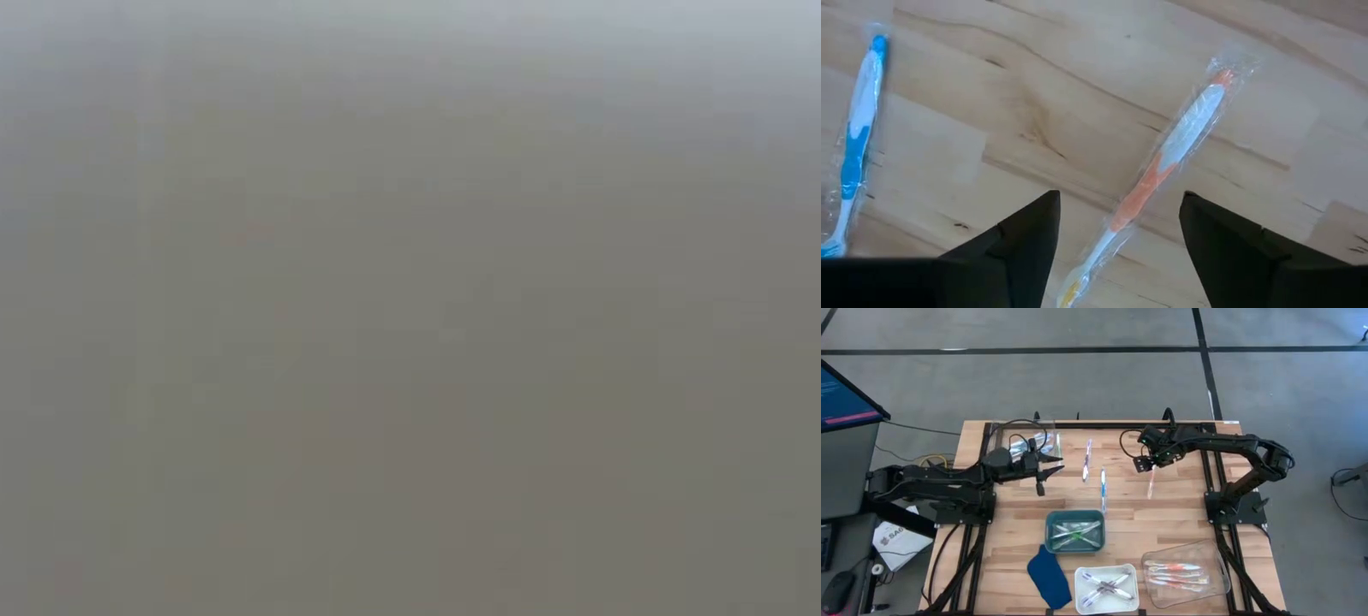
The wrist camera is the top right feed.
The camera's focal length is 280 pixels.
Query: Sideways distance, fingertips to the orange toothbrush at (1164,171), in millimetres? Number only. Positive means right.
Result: 33
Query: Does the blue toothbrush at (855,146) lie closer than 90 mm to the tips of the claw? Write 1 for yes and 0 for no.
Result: 0
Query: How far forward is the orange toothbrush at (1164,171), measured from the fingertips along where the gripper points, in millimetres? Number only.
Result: 64
